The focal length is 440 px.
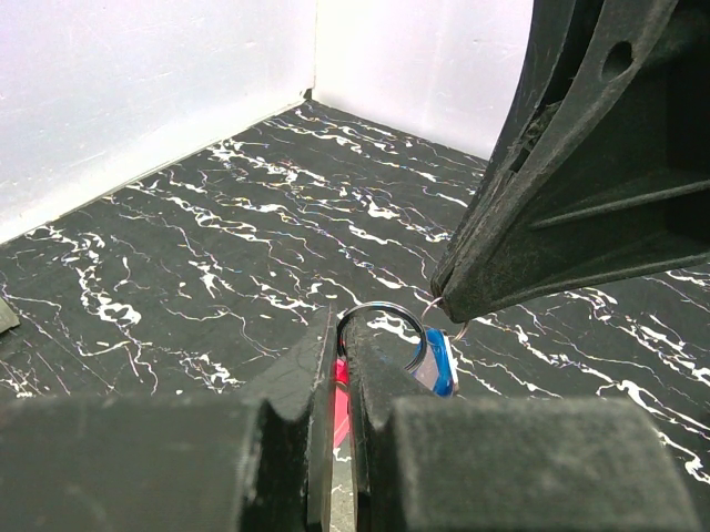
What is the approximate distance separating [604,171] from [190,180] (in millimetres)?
547

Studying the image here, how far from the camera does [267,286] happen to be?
1.447ft

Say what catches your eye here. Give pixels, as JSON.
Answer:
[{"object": "blue key", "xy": [443, 364]}]

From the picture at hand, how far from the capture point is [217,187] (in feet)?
1.867

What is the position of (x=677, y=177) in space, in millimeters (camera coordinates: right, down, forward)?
(92, -25, 120)

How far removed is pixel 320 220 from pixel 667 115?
43.6 centimetres

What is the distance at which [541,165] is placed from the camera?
0.118 metres

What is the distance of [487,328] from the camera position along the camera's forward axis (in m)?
0.421

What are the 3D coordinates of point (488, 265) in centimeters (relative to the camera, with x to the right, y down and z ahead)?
(4.1, -0.1, 12.7)

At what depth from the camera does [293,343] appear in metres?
0.390

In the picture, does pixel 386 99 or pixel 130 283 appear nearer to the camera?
pixel 130 283

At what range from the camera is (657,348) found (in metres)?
0.417

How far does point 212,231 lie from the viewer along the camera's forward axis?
501mm

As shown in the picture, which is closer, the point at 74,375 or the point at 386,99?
the point at 74,375

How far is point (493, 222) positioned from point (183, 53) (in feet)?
1.988

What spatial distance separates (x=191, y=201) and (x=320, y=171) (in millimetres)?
183

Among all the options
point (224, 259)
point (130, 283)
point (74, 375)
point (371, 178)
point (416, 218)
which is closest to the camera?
point (74, 375)

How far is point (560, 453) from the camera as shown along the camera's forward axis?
0.102 feet
